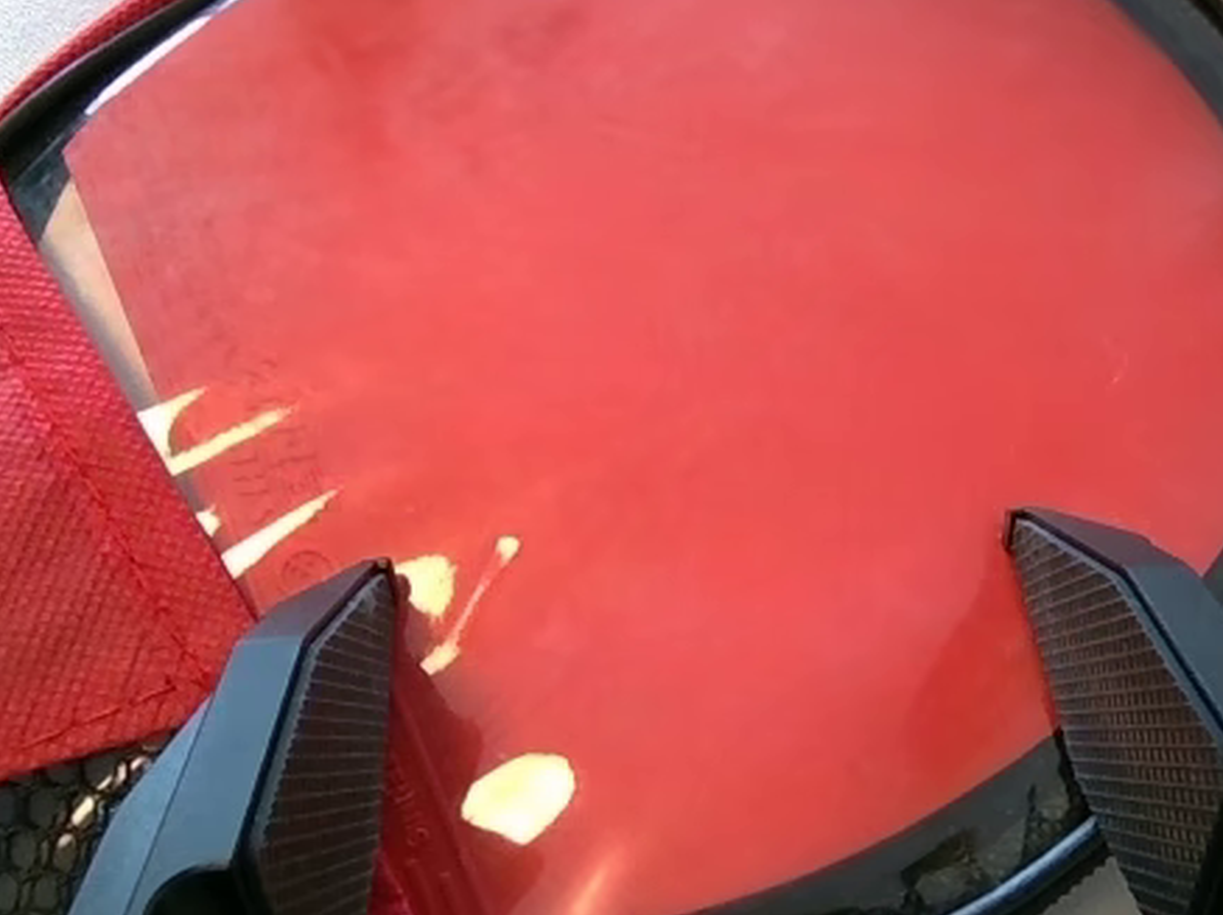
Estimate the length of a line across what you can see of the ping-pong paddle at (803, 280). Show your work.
Physical span ≈ 13.7 cm
Edge pixels: (255, 598), (1171, 68)
Span in pixels = √((1171 - 255)² + (598 - 68)²) = 1058 px
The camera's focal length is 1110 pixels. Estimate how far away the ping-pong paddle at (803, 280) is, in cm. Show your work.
Depth = focal length × physical span / span in pixels = 1110 × 13.7 / 1058 = 14.4 cm
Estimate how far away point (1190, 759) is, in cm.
8.4
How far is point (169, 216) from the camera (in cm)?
14.1
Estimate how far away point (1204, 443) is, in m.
0.134
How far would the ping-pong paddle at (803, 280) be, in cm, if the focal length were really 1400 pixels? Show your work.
Depth = focal length × physical span / span in pixels = 1400 × 13.7 / 1058 = 18.1 cm
